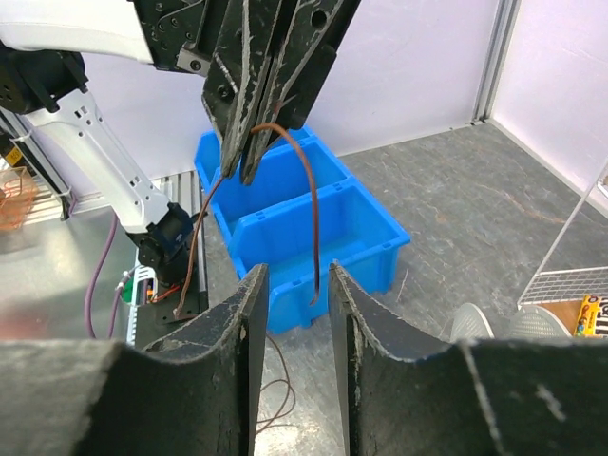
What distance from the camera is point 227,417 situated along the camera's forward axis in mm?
77

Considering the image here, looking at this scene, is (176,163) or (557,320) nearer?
(557,320)

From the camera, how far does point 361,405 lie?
86 mm

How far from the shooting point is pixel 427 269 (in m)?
0.609

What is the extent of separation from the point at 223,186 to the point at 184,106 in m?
0.220

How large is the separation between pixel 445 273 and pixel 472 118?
1.801ft

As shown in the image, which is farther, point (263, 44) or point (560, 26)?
point (560, 26)

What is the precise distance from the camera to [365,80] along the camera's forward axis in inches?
32.52

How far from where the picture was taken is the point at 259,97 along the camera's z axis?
156 millimetres

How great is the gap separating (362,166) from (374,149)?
2.73 inches

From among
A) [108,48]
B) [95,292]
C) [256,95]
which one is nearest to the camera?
[256,95]

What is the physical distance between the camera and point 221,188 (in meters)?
0.688

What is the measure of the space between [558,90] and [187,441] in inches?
35.20

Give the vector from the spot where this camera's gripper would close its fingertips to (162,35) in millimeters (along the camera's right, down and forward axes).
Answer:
(-104, -165, 131)

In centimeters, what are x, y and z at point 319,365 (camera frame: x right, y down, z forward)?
(2.4, 19.1, 51.7)

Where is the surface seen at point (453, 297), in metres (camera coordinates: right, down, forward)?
(0.232, 0.106, 0.567)

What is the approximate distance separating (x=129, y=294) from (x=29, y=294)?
197 mm

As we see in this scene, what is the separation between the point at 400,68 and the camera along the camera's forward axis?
32.50 inches

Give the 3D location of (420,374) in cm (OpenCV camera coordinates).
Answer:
(1.4, 1.8, 4.4)

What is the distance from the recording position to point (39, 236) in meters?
0.779

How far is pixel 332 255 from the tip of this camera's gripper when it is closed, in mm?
504

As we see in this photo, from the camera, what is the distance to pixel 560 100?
0.720 metres

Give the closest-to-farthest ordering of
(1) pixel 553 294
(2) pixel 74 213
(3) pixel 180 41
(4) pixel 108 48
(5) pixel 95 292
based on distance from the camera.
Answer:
(3) pixel 180 41, (4) pixel 108 48, (1) pixel 553 294, (5) pixel 95 292, (2) pixel 74 213

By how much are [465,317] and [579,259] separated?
1.105 ft

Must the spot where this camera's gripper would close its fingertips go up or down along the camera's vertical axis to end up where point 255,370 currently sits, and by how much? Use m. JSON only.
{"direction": "down", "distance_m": 0.027}

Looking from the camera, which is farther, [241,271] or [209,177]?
[209,177]

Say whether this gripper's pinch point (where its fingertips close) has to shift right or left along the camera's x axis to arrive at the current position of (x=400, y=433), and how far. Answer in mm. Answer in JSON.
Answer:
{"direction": "right", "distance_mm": 18}
